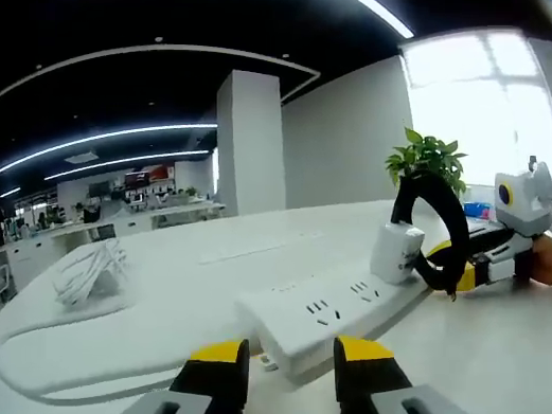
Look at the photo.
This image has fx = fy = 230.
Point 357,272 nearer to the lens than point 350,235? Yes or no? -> Yes.
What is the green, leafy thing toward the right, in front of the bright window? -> A plant
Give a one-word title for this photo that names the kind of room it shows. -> Office
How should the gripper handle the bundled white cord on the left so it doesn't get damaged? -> Grip gently, without yanking
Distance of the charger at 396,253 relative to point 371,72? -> About 122.1 in.
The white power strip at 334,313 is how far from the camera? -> About 5.4 in.
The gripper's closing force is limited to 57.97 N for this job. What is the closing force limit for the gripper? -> The gripper's closing force is limited to 57.97 N.
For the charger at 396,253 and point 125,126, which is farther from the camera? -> Point 125,126.
